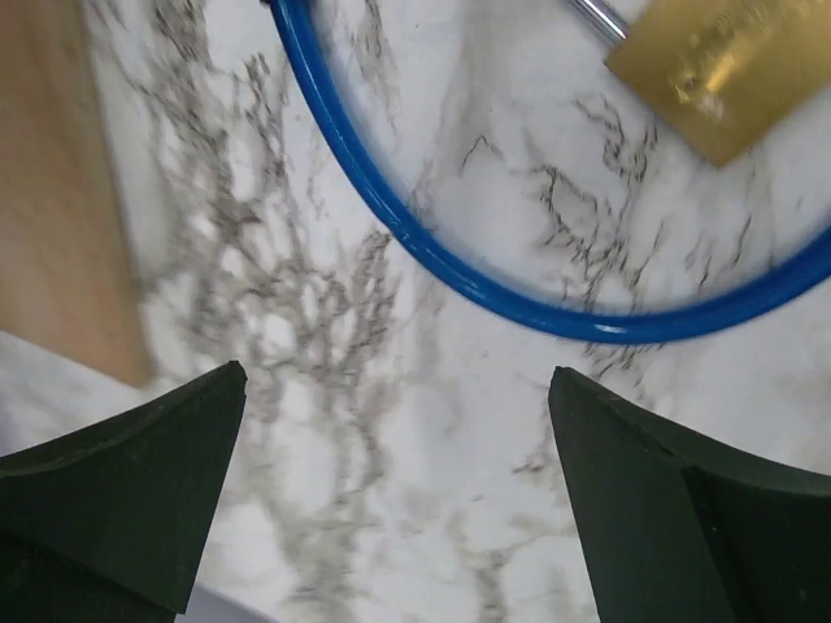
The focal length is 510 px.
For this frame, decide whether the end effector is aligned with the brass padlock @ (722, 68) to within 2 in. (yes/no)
No.
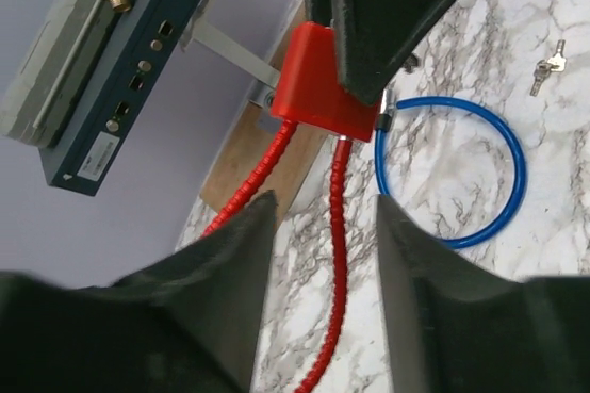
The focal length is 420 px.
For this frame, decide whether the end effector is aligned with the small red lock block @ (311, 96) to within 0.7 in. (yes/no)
No.
